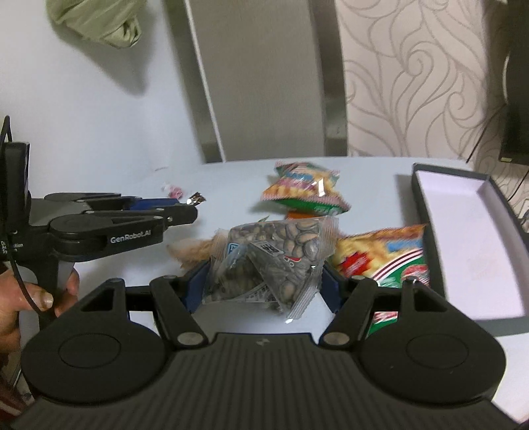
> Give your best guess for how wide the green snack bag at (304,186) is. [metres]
My estimate is 0.098 metres.
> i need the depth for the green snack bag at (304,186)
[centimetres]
31.9 centimetres from the camera.
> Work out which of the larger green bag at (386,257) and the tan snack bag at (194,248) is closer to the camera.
That would be the larger green bag.
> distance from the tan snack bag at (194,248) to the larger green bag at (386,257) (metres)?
Around 0.203 metres.
